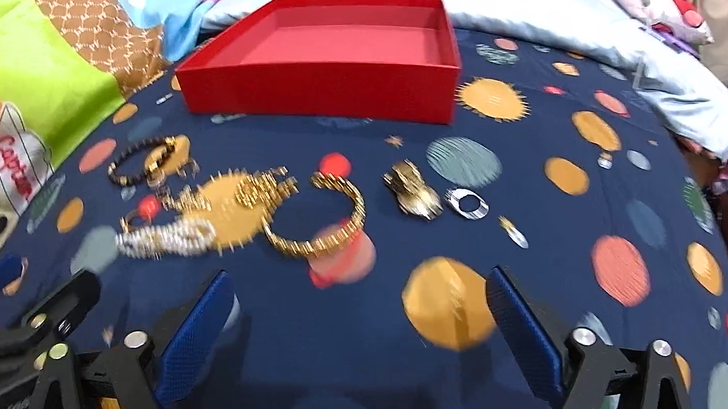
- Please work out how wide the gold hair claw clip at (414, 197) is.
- ~2.0 cm.
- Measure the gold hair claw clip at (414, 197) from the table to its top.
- ~1.9 cm.
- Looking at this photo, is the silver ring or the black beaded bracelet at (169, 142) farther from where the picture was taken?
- The black beaded bracelet.
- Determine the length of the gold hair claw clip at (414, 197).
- ~3.8 cm.
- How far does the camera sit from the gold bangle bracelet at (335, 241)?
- ~17.2 cm.
